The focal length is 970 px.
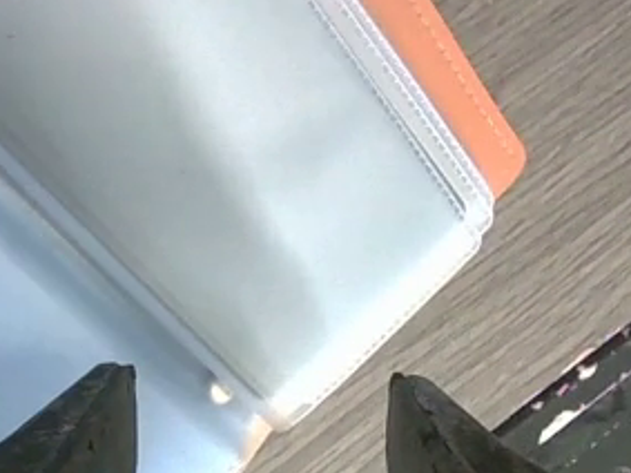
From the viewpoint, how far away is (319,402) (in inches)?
7.91

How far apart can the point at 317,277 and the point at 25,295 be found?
0.05 meters

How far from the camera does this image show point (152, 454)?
6.84 inches

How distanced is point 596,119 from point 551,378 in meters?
0.06

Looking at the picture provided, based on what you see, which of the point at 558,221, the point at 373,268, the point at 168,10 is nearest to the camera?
the point at 168,10

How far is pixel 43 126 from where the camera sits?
0.15 m

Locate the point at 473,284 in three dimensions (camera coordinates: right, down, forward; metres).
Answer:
(0.034, 0.011, 0.211)

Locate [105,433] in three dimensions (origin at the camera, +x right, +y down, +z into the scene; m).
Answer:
(-0.027, 0.025, 0.120)

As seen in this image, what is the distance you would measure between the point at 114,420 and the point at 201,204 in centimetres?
4.8

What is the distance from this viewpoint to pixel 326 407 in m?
0.20

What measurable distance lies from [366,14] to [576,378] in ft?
0.34

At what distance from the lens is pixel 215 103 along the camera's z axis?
0.16m

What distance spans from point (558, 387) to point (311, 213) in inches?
3.52

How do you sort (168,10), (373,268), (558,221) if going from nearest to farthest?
(168,10) < (373,268) < (558,221)

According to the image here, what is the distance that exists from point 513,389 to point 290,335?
70mm

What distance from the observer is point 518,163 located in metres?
0.21

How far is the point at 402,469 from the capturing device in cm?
12.5

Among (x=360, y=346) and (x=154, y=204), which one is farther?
(x=360, y=346)

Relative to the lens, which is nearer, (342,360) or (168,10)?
(168,10)

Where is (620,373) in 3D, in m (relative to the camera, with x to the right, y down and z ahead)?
(0.073, 0.033, 0.234)

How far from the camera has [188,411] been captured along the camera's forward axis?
17.3cm

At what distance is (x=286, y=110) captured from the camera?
16.6 centimetres
